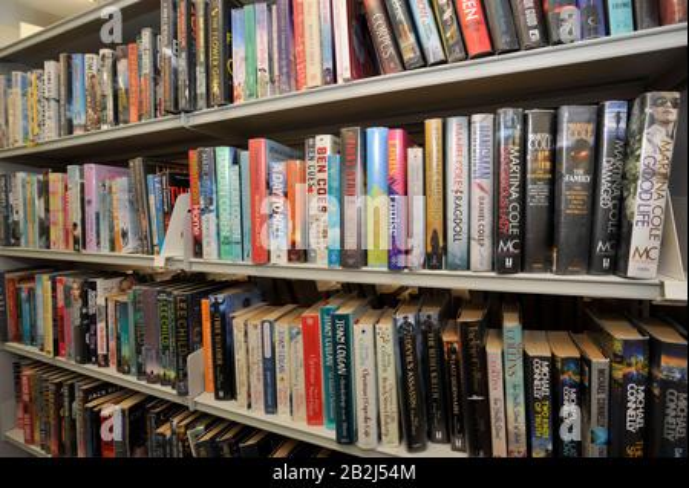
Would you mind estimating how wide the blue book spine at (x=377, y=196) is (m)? Roughly 0.033 meters
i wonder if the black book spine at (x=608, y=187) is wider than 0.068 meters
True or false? False
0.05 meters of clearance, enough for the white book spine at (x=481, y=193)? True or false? True
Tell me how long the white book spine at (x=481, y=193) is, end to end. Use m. Roughly 0.236 meters
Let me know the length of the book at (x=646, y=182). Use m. Roughly 0.245 meters
